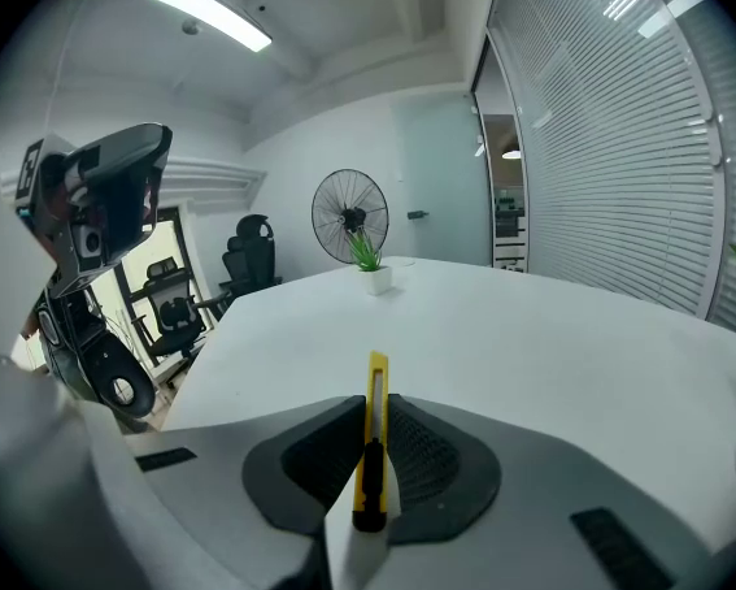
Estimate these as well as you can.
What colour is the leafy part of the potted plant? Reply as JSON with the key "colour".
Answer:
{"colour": "green"}
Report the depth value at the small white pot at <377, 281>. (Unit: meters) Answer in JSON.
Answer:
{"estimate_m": 0.36}
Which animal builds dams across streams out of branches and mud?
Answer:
Beavers build dams out of branches and mud.
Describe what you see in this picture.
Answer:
My gripper is holding a yellow and black utility knife in front of a white table with a small potted plant on it, in a room with a fan, black office chairs and window blinds.
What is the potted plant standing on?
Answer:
On the white table.
